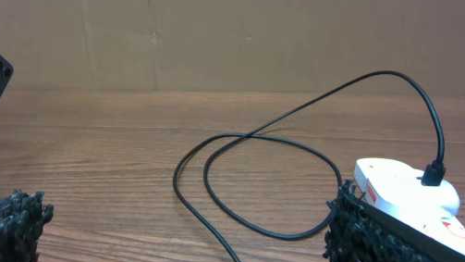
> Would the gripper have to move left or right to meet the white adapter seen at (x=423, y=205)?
right
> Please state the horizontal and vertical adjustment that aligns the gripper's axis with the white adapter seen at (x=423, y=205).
right 8.0 inches / down 4.8 inches
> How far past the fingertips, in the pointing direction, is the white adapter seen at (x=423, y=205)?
about 5.0 inches
